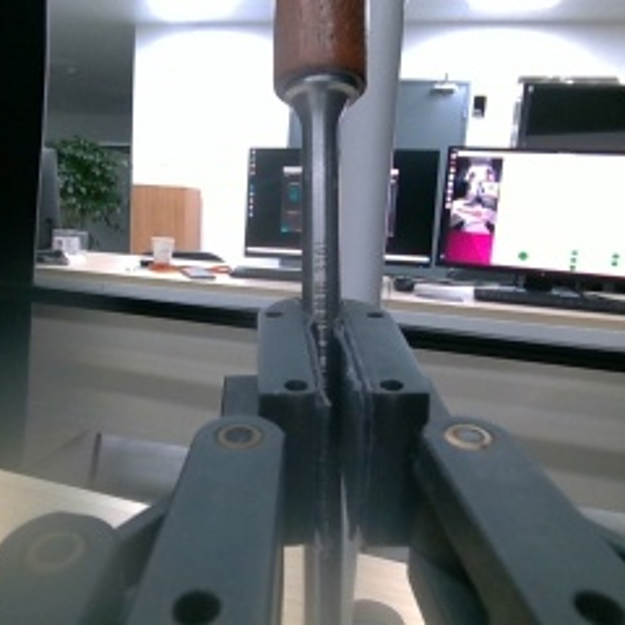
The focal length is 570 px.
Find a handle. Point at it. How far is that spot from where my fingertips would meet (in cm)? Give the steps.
Where the fingertips would meet: at (313, 353), depth: about 11.2 cm
Handle: at (337, 32), depth: about 10.2 cm
Ahead = object depth - fingertip depth = 10.2 - 11.2 = -1.0 cm
Right of the fingertips: about 0.4 cm
Down from the fingertips: about -5.9 cm
Distance = sqrt(ahead^2 + right^2 + down^2) = sqrt((-1.0)^2 + 0.4^2 + (-5.9)^2) = 6.0 cm
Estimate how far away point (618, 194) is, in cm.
149.1
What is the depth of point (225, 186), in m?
4.365
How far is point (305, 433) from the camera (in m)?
0.080
